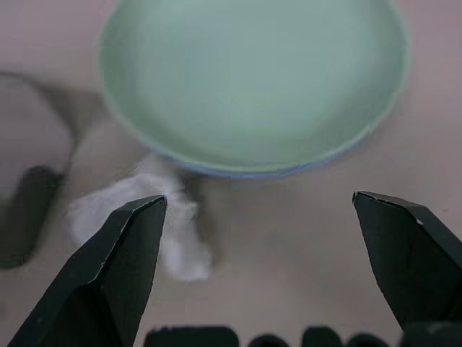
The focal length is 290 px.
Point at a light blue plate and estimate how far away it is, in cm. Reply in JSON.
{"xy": [238, 172], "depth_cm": 14.2}
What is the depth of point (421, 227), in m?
0.068
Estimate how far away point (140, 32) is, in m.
0.202
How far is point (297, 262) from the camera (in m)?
0.144
